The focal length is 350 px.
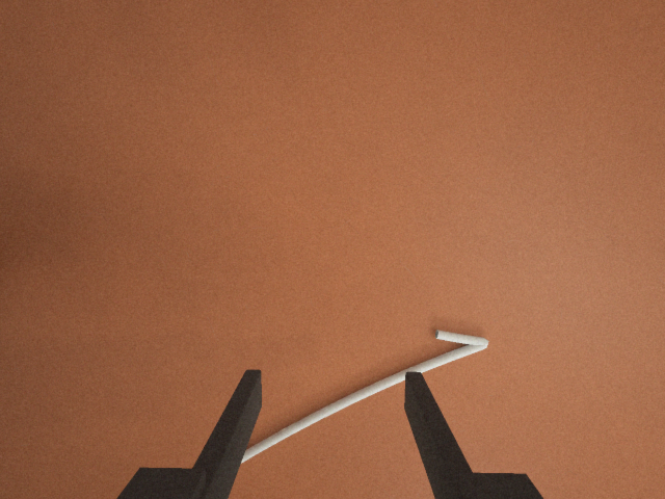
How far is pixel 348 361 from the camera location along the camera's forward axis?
24.4 centimetres

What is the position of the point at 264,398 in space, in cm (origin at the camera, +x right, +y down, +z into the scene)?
(-4.8, 10.5, 24.9)

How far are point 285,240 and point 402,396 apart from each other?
0.135 metres

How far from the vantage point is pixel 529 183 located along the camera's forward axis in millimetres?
225

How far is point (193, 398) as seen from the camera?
25.0cm

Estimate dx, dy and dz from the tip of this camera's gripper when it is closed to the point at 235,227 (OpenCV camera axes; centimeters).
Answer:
(-6.5, -7.8, 7.3)

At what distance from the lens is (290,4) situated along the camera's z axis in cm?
21.5

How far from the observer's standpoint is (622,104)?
8.58 inches

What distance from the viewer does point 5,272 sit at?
0.242m

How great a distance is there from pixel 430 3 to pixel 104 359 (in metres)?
0.316

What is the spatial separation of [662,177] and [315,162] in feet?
0.720

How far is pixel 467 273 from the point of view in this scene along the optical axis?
0.768ft

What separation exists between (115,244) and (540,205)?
0.281 m

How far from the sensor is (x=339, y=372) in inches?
9.66

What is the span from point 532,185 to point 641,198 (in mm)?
70

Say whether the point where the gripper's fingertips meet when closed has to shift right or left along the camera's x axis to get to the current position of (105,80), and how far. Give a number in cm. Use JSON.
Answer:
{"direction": "left", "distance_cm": 14.4}

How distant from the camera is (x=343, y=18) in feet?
0.706

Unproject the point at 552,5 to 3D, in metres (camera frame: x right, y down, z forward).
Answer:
(0.132, -0.146, 0.212)

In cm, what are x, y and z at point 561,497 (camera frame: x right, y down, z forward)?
(16.4, 17.8, 25.4)

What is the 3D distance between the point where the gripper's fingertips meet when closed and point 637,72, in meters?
0.258

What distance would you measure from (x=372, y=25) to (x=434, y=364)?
21.9 cm
